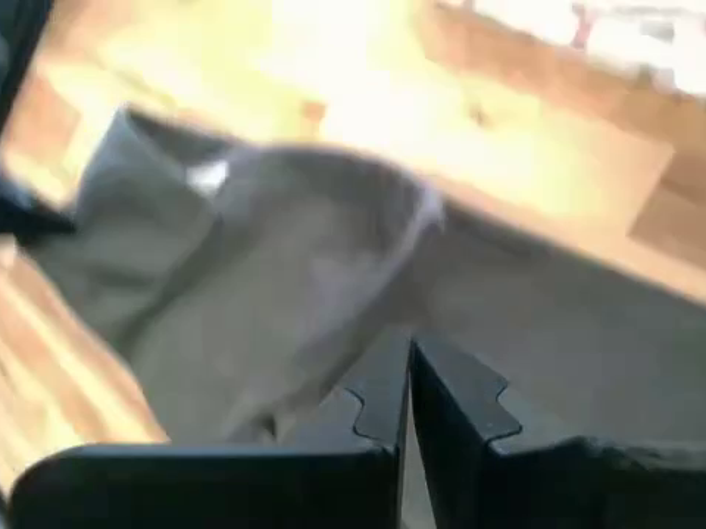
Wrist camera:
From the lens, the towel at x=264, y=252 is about 30.1 cm away.
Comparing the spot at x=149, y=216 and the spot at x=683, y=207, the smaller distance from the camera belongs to the spot at x=683, y=207.
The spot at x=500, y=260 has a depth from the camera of 23.4 cm.
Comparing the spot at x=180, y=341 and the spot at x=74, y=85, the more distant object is the spot at x=74, y=85.
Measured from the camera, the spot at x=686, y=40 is 17.5 cm away.
